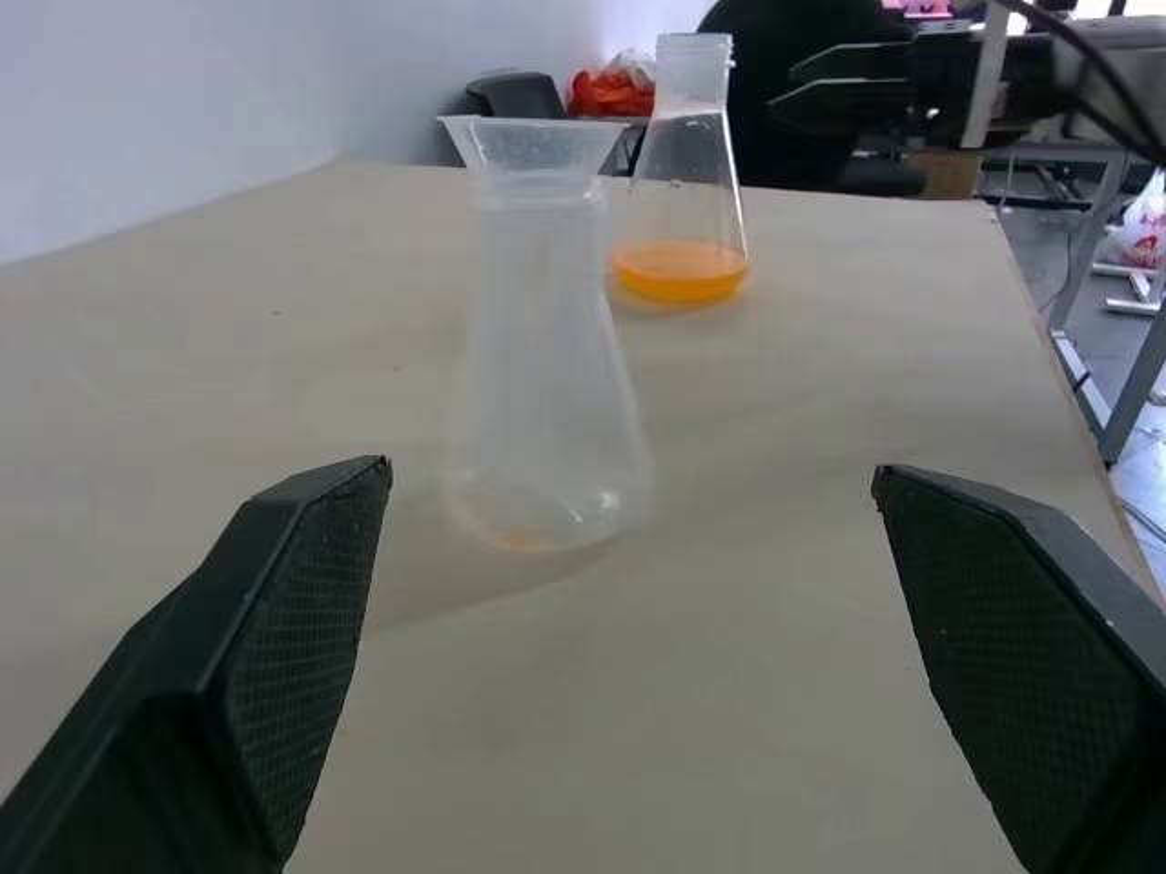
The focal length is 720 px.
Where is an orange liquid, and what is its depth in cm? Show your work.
Pixel: (678, 272)
Edge pixels: (614, 272), (746, 272)
Apparent size = 746 − 614 = 132 px
Real size ≈ 8.9 cm
Depth = focal length × real size / apparent size = 720 × 8.9 / 132 = 48.5 cm
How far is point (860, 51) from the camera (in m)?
0.354
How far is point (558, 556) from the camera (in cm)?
27.0
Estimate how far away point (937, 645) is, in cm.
8.5
